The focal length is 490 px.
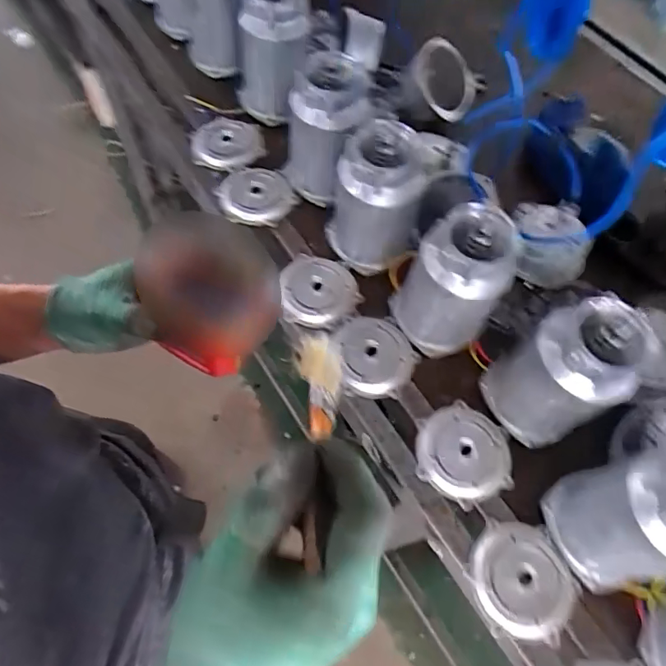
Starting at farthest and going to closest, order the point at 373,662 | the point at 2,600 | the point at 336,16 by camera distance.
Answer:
1. the point at 373,662
2. the point at 336,16
3. the point at 2,600

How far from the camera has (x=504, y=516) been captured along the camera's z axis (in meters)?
0.648

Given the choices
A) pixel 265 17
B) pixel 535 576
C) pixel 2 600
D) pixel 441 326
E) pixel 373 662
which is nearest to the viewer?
pixel 2 600

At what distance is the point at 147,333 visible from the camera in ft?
1.250

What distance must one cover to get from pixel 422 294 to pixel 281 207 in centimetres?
31.4

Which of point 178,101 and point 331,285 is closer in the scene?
point 331,285

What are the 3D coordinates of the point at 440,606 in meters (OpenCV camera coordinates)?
(0.295, 0.751, 1.349)

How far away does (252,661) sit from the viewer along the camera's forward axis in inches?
8.13

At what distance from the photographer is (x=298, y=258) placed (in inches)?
32.93

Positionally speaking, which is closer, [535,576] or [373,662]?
[535,576]

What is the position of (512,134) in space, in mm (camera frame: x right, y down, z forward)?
(293, -324, 801)

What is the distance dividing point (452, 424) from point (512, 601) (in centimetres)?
22.3

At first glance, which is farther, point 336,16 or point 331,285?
point 336,16

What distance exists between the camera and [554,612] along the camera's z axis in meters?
0.585

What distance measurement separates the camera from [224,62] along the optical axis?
1001mm

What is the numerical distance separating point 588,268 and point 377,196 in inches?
17.80

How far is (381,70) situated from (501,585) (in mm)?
995

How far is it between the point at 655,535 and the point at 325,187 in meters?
0.681

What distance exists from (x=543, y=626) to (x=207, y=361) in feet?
1.669

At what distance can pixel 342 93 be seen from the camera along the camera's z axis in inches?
28.55

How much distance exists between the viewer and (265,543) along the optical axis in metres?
0.219

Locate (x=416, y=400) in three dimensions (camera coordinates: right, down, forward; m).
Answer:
(0.122, 0.098, 0.717)

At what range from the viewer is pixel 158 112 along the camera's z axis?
99.3cm
